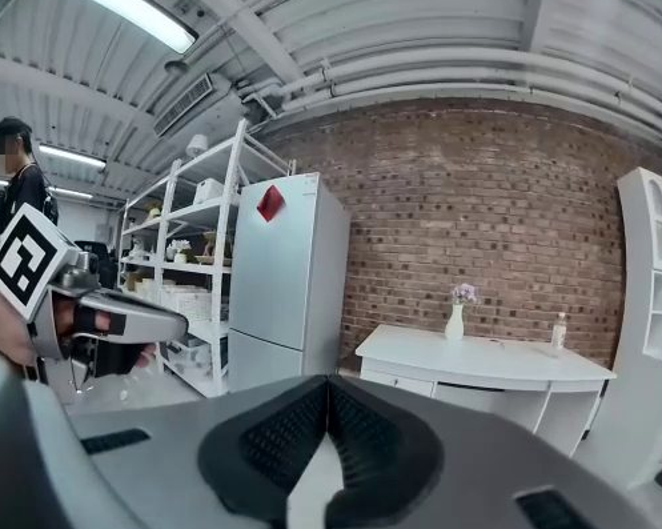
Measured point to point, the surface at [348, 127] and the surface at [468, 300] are 158cm apart.
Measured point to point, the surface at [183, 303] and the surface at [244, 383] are 69cm apart.
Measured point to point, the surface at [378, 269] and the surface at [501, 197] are 96cm apart.
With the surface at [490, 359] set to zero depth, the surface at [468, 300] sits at 27cm.
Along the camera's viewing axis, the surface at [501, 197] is 105cm out.
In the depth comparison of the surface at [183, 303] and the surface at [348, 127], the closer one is the surface at [183, 303].
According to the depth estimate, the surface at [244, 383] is 100cm from the camera.
